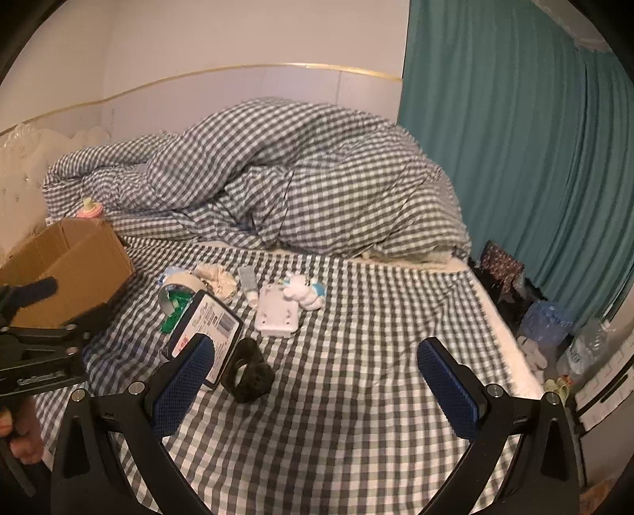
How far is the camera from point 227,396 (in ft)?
0.853

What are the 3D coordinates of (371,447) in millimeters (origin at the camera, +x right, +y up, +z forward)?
(60, -202, 214)

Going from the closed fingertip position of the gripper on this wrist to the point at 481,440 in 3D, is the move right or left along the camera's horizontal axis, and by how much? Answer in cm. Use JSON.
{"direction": "right", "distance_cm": 4.4}

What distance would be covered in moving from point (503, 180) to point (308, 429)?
5.809 ft

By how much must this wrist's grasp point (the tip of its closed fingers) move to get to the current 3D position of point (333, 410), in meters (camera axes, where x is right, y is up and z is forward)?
(0.017, -0.136, 0.128)

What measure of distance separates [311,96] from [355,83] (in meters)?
0.243

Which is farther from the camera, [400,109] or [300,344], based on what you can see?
[400,109]

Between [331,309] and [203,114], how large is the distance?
4.544 ft

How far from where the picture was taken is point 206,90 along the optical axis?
1.037 metres

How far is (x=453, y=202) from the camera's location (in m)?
0.576

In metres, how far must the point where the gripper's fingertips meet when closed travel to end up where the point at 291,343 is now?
0.230

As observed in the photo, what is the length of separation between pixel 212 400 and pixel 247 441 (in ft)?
0.234

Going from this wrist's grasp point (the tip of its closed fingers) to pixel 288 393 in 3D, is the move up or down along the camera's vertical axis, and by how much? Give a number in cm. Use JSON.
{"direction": "down", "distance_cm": 12.1}

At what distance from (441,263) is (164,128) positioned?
1667mm

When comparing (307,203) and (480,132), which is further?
(480,132)

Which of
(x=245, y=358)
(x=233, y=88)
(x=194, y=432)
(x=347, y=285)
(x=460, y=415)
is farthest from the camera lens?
(x=233, y=88)

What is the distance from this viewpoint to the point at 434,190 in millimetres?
491

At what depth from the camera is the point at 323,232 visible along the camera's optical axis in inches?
18.53

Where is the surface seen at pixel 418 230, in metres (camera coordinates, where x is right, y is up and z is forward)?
(0.211, 0.074, 0.480)

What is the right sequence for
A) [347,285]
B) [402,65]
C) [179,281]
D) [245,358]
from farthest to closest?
1. [402,65]
2. [347,285]
3. [179,281]
4. [245,358]

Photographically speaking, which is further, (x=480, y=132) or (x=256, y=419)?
(x=480, y=132)

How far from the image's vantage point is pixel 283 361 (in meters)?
0.313

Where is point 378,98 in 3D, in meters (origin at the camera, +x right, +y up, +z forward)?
(0.318, 0.883, 1.039)

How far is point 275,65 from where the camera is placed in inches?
38.10

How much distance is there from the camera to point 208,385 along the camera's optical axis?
254mm

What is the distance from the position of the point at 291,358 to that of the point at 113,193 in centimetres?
64.4

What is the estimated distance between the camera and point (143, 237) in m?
0.530
